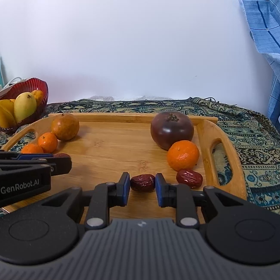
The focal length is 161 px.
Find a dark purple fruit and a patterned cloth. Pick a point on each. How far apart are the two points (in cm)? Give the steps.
Dark purple fruit: pixel (171, 130), depth: about 21.5 cm
Patterned cloth: pixel (262, 155), depth: about 22.1 cm
Offset across the image: about 17.5 cm
Depth offset = 22.1 - 21.5 = 0.6 cm
Straight-line distance = sqrt(offset across the image^2 + depth offset^2) = sqrt(17.5^2 + 0.6^2) = 17.5 cm
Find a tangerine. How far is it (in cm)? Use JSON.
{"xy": [183, 158], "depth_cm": 18.2}
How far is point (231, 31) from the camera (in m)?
0.38
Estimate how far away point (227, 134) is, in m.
0.28
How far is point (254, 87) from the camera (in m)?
0.46
